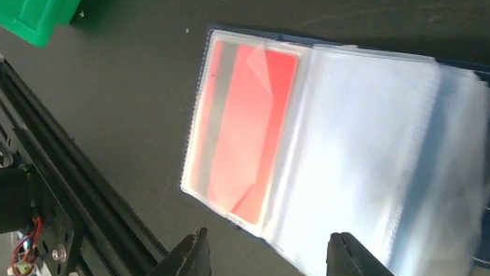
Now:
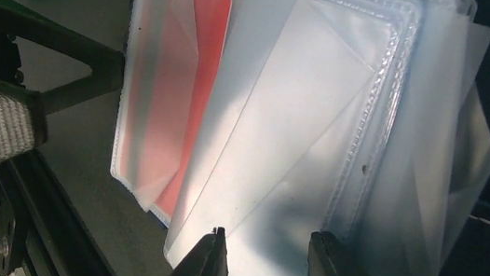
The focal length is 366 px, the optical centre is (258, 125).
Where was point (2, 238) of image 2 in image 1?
[58, 246]
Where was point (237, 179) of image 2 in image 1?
[314, 190]
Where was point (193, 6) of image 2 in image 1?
[268, 63]
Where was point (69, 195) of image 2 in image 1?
[131, 206]
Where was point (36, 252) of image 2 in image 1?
[94, 257]
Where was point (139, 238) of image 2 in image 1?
[208, 239]
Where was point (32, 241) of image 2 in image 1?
[88, 248]
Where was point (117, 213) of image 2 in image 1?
[186, 219]
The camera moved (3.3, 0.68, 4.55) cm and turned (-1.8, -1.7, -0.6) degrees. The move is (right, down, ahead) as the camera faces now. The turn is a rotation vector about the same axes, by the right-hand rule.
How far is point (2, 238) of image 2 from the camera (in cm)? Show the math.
Match in image 1: (58, 246)
Lens distortion: small
Without the rotation = (58, 246) rotated by (1.8, 1.7, 0.6) degrees = (73, 230)
Disparity in x = 73 − 2 = 71 px
Pixels from centre = 73 − 258 = -185 px
Depth = (focal length × move right − pixels from centre × move ahead) ÷ disparity = (366 × 3.3 − (-185) × 4.55) ÷ 71 = (1207.8 − (-841.75)) ÷ 71 = 2049.55 ÷ 71 = 28.9 cm
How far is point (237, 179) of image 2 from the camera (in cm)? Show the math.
Match in image 1: (314, 190)
Lens distortion: small
Without the rotation = (314, 190) rotated by (1.8, 1.7, 0.6) degrees = (324, 179)
Disparity in x = 324 − 237 = 87 px
Pixels from centre = 324 − 258 = 66 px
Depth = (focal length × move right − pixels from centre × move ahead) ÷ disparity = (366 × 3.3 − 66 × 4.55) ÷ 87 = (1207.8 − 300.3) ÷ 87 = 907.5 ÷ 87 = 10.4 cm
